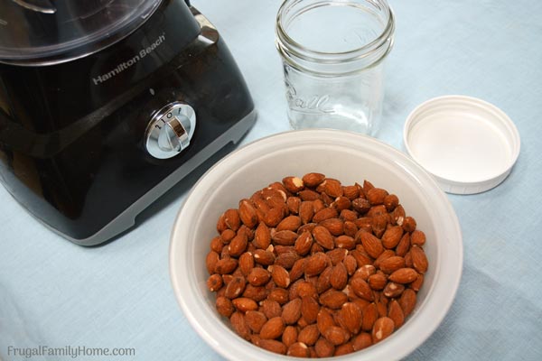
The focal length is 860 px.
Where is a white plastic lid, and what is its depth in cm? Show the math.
Pixel: (462, 143)
Edges: (406, 121), (514, 162)
Apparent size = √((514 - 406)² + (162 - 121)²) = 116 px
Actual size ≈ 9.1 cm
Distance = focal length × actual size / apparent size = 860 × 9.1 / 116 = 67.5 cm
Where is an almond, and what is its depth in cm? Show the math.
Pixel: (351, 317)
Edges: (347, 302), (356, 333)
Apparent size = √((356 - 347)² + (333 - 302)²) = 32 px
Actual size ≈ 2.0 cm
Distance = focal length × actual size / apparent size = 860 × 2.0 / 32 = 53.8 cm
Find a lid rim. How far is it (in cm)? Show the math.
Pixel: (495, 118)
Edges: (410, 112), (512, 167)
Apparent size = √((512 - 410)² + (167 - 112)²) = 116 px
Actual size ≈ 8.9 cm
Distance = focal length × actual size / apparent size = 860 × 8.9 / 116 = 66.0 cm
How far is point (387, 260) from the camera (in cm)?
55.0
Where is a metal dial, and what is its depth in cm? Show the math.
Pixel: (170, 130)
Edges: (152, 155), (188, 105)
Apparent size = √((188 - 152)² + (155 - 105)²) = 62 px
Actual size ≈ 4.4 cm
Distance = focal length × actual size / apparent size = 860 × 4.4 / 62 = 61.0 cm
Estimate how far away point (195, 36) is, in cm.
60.9
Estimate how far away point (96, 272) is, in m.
0.640
